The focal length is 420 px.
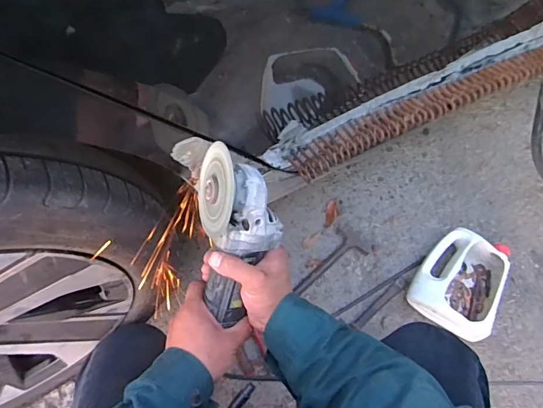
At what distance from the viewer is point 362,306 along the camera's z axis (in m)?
0.92

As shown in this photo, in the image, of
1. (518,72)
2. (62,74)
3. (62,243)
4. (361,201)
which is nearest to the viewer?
(62,74)

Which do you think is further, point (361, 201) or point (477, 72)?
point (361, 201)

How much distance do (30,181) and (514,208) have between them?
1.07 meters

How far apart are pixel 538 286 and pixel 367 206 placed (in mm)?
439

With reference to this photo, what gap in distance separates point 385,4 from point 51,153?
191.2 centimetres

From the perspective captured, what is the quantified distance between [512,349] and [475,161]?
1.619ft

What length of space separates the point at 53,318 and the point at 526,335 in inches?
36.84

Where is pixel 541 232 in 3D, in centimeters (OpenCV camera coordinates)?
(67.9, 7.3, 100.8)

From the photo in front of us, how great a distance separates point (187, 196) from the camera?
529mm

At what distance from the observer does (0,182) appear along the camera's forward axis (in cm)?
39.4

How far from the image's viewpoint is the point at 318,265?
0.96 meters

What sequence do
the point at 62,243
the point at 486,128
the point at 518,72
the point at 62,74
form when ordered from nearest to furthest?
the point at 62,74 → the point at 62,243 → the point at 518,72 → the point at 486,128

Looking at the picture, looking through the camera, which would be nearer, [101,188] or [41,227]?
[41,227]

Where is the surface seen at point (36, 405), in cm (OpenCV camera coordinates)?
(-45.3, 39.1, 83.5)

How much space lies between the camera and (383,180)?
42.41 inches

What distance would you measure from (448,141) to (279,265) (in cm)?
85.1

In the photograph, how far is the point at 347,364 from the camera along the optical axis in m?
0.43

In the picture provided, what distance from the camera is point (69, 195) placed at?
0.44m

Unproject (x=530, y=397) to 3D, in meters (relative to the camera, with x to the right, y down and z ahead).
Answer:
(0.549, 0.408, 0.845)

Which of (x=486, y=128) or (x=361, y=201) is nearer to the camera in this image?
(x=361, y=201)

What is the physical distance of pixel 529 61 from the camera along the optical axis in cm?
69.3

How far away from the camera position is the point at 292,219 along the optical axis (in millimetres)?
1032
